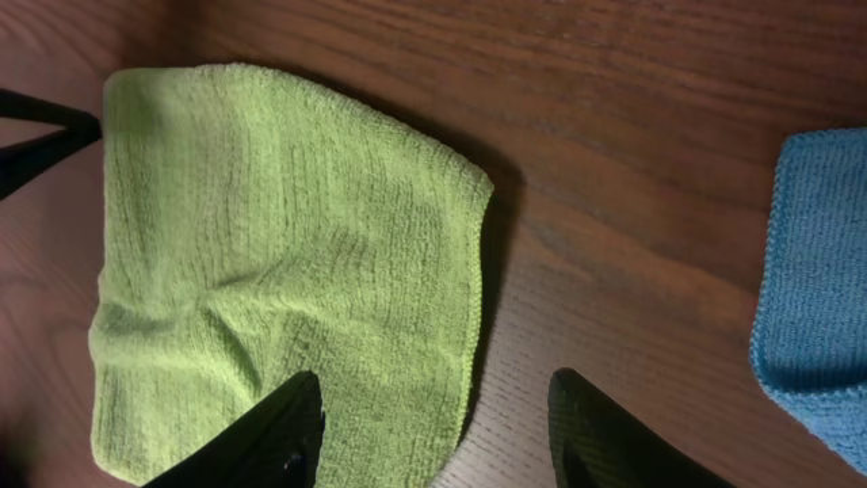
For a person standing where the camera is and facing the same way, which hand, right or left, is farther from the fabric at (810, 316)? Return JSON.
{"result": "left"}

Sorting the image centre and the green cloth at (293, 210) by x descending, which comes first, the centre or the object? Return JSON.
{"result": "the centre"}

